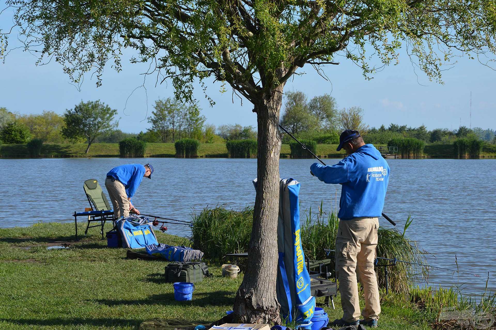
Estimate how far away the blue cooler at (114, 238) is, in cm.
1896.9
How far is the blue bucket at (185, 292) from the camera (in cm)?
1196.1
